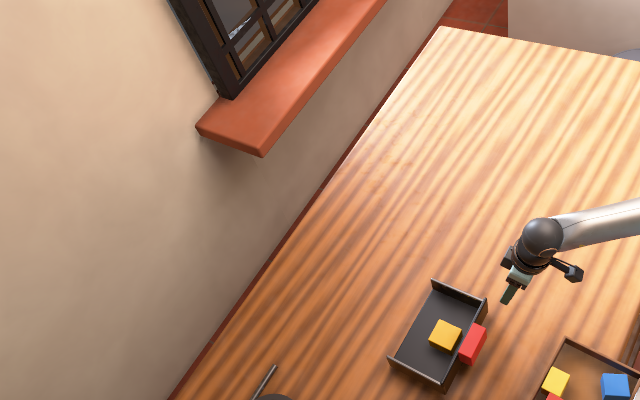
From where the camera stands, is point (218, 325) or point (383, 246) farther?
point (218, 325)

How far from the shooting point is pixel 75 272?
1.834 meters

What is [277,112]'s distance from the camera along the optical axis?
77.78 inches

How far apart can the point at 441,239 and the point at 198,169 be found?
3.397ft

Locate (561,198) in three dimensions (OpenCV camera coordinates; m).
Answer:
(0.606, -0.004, 1.449)

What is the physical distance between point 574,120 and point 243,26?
3.674 feet

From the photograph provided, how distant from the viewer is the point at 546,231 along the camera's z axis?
0.963m

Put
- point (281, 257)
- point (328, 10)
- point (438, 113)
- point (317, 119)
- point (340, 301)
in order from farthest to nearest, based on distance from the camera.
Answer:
1. point (317, 119)
2. point (328, 10)
3. point (438, 113)
4. point (281, 257)
5. point (340, 301)

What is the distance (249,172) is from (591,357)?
153.2cm

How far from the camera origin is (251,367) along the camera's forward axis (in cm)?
140.2

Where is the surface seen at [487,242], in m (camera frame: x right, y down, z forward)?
(0.415, 0.105, 1.432)

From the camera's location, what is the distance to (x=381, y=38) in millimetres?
2918

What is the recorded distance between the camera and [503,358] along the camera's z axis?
1.259 meters

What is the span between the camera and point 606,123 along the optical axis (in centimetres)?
154.5

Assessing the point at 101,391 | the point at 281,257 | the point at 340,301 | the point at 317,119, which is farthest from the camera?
the point at 317,119

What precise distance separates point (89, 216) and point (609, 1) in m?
2.106

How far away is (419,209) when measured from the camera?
5.056ft

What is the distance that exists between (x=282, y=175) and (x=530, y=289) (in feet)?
4.777

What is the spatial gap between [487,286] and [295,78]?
3.464ft

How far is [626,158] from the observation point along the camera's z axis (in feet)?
4.814

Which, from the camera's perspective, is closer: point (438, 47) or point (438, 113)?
point (438, 113)

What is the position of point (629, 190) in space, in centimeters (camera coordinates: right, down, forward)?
(75.8, -2.3, 141.3)
